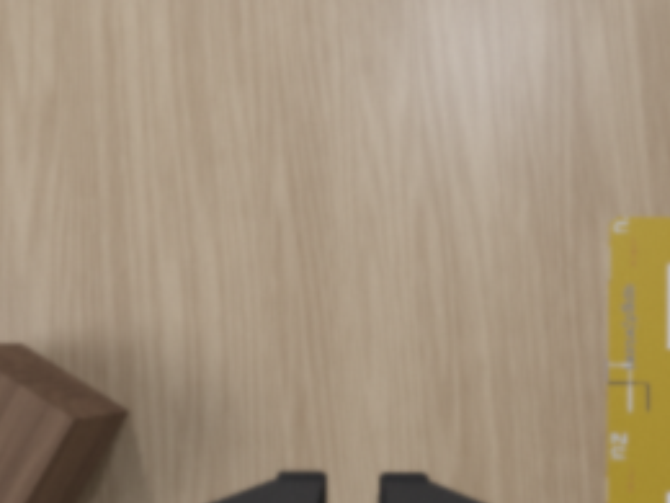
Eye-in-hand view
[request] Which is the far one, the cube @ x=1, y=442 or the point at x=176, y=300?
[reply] The point at x=176, y=300
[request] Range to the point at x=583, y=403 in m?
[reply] 0.257 metres
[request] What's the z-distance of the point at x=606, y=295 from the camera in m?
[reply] 0.260 metres
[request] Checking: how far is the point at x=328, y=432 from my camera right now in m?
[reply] 0.266 metres
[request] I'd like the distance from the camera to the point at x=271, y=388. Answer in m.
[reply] 0.270 metres
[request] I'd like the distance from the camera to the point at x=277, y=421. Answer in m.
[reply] 0.269 metres
